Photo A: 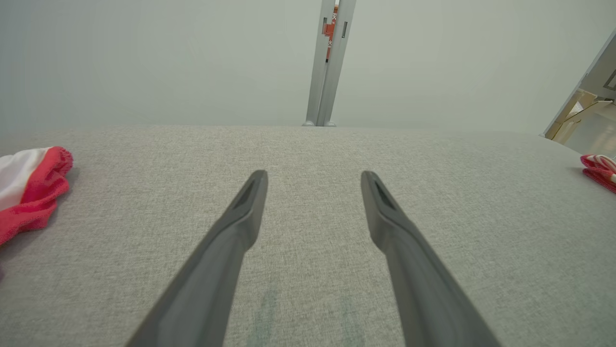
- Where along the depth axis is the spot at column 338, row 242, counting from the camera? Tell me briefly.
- Looks like 0.184 m.
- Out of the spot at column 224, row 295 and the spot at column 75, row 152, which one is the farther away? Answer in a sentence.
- The farther one is the spot at column 75, row 152.
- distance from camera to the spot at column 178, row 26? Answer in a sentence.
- Its depth is about 0.482 m.
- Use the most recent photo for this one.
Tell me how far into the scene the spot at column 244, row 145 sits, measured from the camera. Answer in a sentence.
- Its depth is about 0.287 m.
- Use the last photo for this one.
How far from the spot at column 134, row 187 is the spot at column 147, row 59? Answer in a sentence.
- They're about 0.437 m apart.
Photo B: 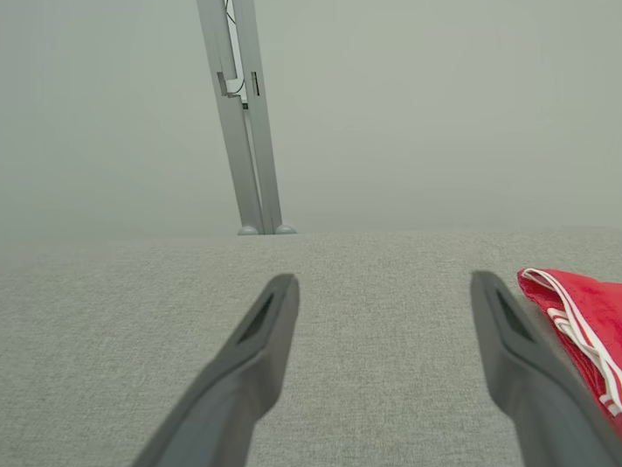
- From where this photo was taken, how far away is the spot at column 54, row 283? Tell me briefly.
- Somewhere near 0.422 m.
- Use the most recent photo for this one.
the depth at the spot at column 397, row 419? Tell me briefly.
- 0.245 m.
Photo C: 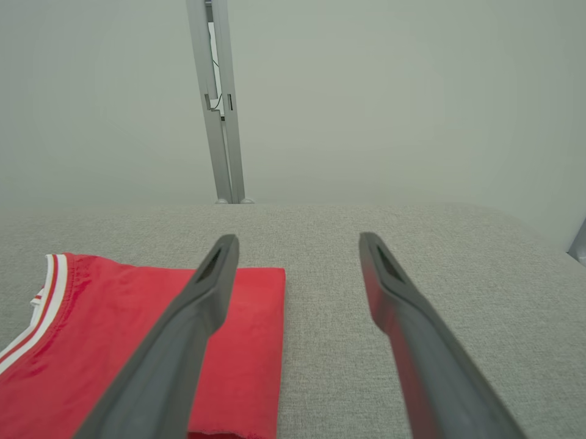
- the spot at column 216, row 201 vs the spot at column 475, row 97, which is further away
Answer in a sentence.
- The spot at column 216, row 201 is the farther one.
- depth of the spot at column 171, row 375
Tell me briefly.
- Somewhere near 0.063 m.
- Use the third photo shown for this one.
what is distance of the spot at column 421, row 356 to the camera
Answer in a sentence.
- It's roughly 0.066 m from the lens.
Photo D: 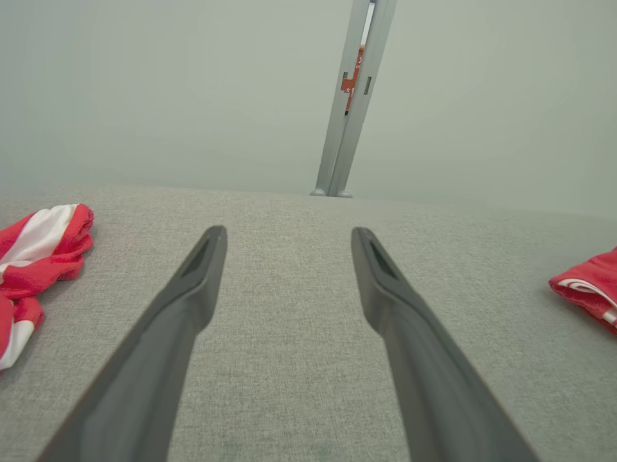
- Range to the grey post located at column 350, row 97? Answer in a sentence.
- The depth is 0.650 m.
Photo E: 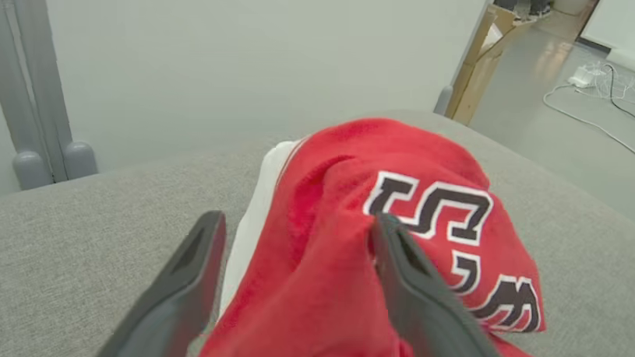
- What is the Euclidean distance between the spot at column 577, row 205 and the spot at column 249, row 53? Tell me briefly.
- approx 0.522 m
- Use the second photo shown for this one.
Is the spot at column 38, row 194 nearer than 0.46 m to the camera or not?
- No
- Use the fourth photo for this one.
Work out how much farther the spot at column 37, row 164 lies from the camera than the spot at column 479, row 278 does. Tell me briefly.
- 0.268 m farther.
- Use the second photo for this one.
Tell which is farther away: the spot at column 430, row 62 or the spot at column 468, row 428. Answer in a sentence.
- It would be the spot at column 430, row 62.
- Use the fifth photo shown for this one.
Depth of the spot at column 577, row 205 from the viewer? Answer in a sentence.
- It's about 0.451 m away.
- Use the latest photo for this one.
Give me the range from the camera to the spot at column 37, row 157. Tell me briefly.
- About 0.515 m from the camera.
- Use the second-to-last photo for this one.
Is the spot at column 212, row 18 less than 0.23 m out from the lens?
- No
